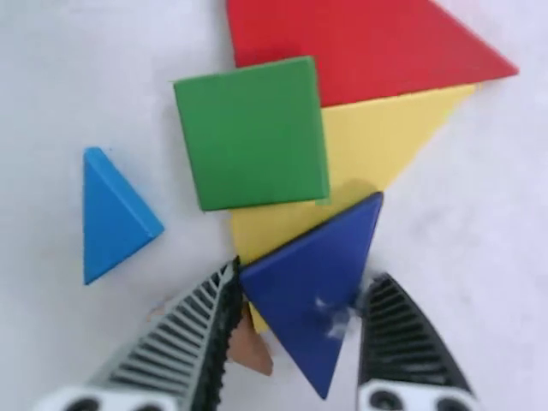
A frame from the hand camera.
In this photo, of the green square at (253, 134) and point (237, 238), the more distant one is point (237, 238).
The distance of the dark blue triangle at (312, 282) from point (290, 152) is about 0.041 m.
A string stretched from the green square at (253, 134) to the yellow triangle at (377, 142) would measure 0.033 m.
